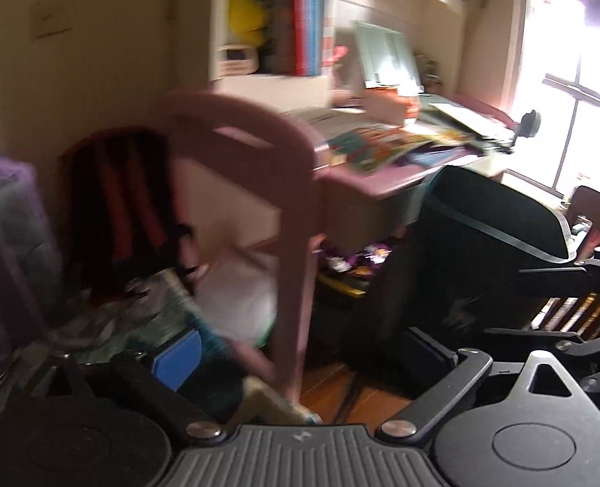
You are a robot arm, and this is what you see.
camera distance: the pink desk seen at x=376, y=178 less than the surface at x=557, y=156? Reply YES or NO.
YES
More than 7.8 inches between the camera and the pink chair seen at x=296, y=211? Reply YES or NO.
YES
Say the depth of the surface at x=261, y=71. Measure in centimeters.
66.1 centimeters, roughly.
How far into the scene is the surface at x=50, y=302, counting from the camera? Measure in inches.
It's roughly 20.7 inches from the lens.
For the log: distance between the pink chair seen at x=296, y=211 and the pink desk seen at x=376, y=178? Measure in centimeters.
Around 11.8 centimeters.
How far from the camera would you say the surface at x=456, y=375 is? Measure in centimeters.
Roughly 7.9 centimeters from the viewpoint.
